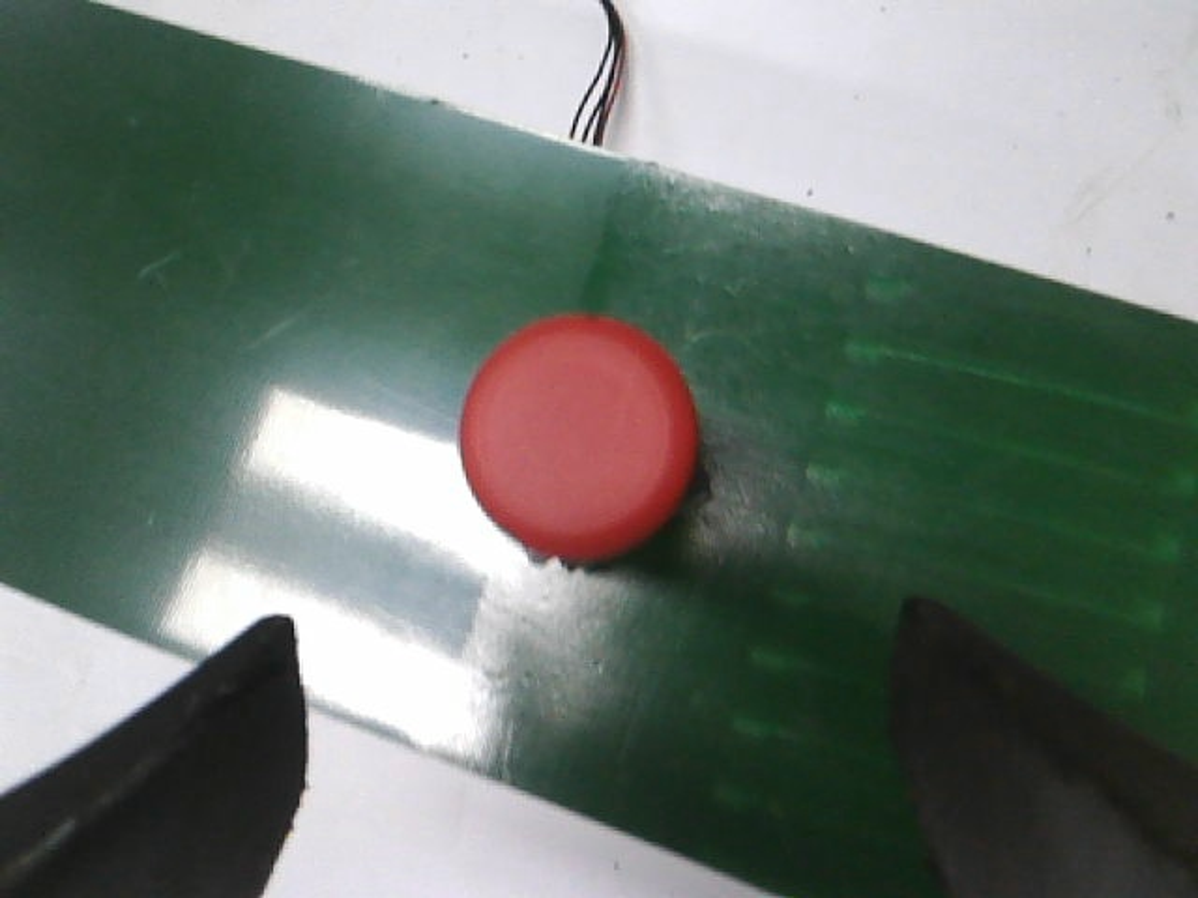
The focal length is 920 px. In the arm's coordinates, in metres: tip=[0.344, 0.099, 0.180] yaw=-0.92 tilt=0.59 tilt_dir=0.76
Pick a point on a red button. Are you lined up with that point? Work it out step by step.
Red button: at (583, 436)
Where the gripper would land: (646, 662)
Gap right in the image ≈ -0.005 m
Gap up in the image ≈ 0.036 m
Image right, in the arm's axes = (cos(yaw), sin(yaw)) = (cos(-0.92), sin(-0.92)) = (0.606, -0.796)
Image up, in the arm's axes = (-sin(yaw), cos(yaw)) = (0.796, 0.606)
Move = gap right × image right + gap up × image up = -0.005 × (0.606, -0.796) + 0.036 × (0.796, 0.606) = (0.026, 0.026) m
Goal = tip + move = (0.344, 0.099) + (0.026, 0.026) = (0.370, 0.125) m
Distance to move = √(0.026² + 0.026²) = 0.037 m
Lined up (within 0.02 m)? 0.037 ≥ 0.02, so no
